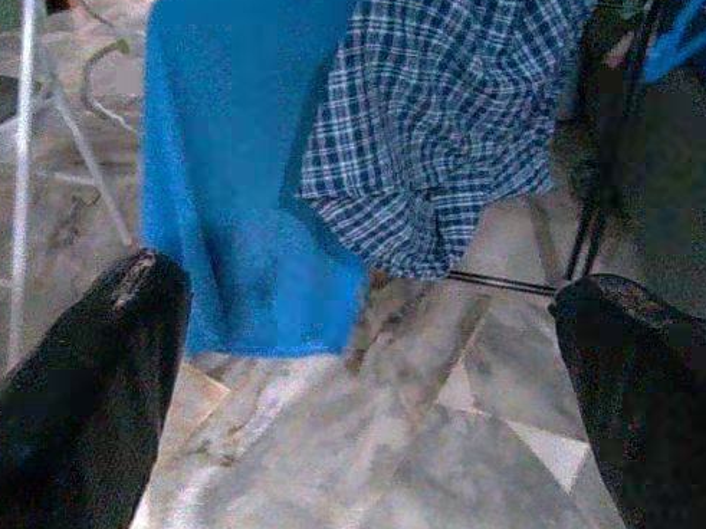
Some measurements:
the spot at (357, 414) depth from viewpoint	940 mm
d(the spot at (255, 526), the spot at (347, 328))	299 mm
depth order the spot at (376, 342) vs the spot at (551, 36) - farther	the spot at (376, 342)
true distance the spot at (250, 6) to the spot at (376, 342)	661 mm
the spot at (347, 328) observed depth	822 mm
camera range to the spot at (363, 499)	834 mm
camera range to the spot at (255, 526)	789 mm
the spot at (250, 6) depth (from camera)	527 mm
